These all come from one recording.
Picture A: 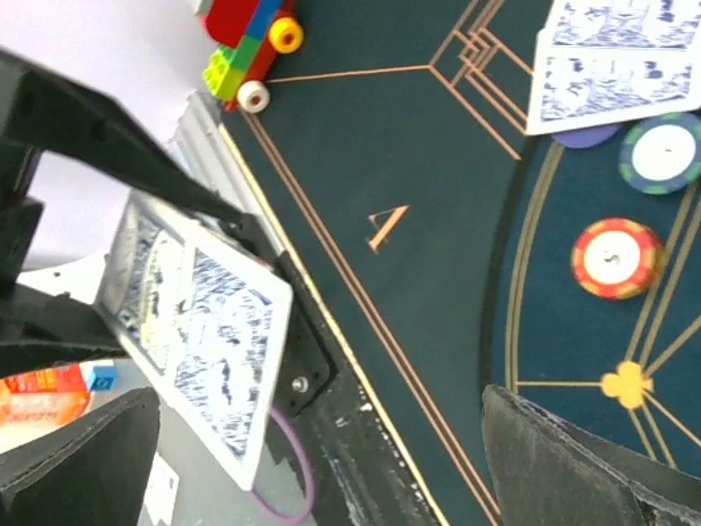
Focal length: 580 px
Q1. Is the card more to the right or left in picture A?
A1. right

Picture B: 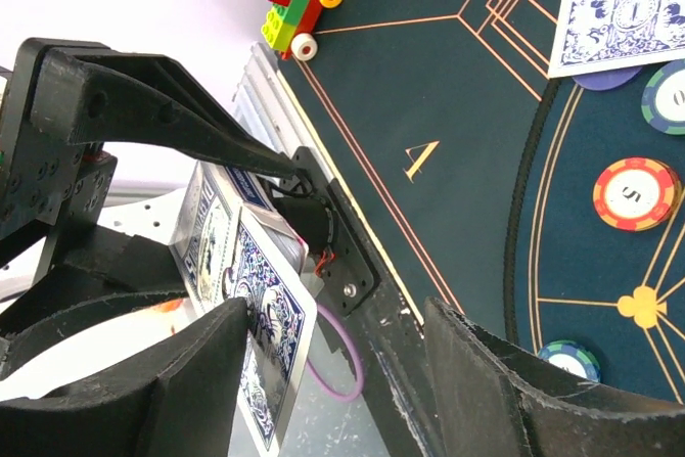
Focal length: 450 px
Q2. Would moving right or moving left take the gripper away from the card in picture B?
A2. left

